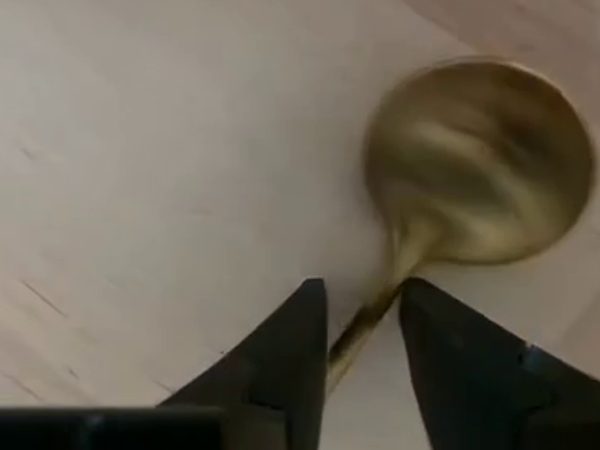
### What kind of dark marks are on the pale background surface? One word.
Streaks

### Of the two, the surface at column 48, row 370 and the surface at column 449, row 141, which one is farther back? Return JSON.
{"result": "surface at column 48, row 370"}

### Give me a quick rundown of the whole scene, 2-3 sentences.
A shiny gold-coloured spoon with a round bowl is at the right, its handle running down between two black gripper fingers. Behind it is a pale, wood-like surface with a few thin dark marks. The image is a bit blurry.

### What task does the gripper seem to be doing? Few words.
Grasping a spoon by its handle

